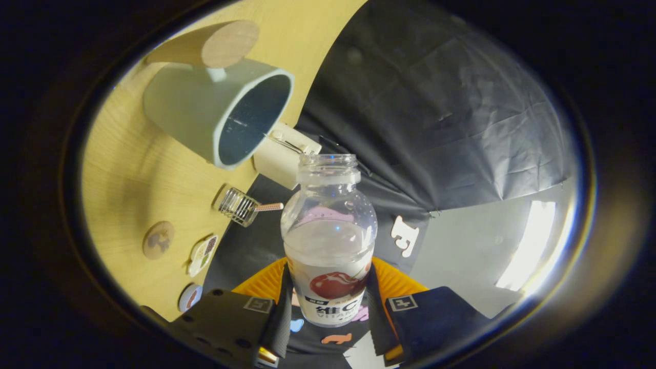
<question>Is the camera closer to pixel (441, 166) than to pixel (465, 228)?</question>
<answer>Yep.</answer>
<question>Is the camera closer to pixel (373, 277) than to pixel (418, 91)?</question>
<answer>Yep.</answer>
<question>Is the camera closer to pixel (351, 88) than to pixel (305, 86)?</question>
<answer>Nope.</answer>
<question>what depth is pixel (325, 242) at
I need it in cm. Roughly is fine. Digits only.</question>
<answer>9</answer>
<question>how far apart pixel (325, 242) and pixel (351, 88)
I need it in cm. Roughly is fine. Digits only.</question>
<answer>85</answer>
